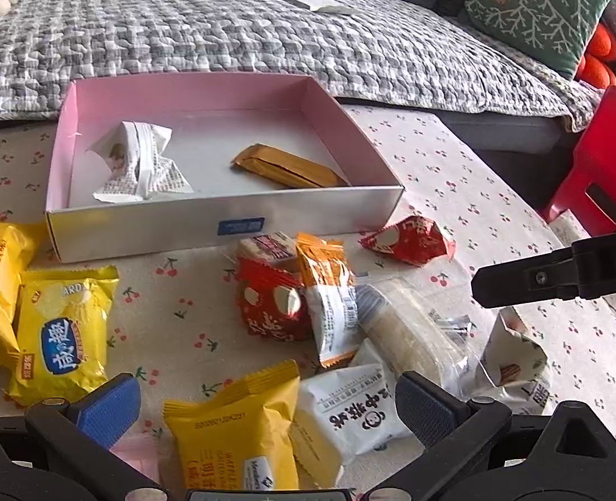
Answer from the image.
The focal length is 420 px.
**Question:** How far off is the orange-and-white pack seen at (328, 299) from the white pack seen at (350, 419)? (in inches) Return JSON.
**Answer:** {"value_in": 3}

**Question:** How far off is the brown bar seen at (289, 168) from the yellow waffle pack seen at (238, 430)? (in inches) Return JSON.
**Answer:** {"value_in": 9}

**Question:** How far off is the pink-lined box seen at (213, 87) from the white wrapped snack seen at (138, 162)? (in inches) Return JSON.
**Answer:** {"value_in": 7}

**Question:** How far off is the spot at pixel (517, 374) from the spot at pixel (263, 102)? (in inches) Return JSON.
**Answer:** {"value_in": 14}

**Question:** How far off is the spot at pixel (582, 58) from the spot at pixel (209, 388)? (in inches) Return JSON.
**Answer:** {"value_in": 50}

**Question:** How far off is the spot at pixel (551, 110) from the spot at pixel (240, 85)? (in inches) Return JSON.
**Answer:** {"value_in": 25}

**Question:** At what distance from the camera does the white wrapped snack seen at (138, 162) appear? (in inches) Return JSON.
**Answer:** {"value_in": 11}

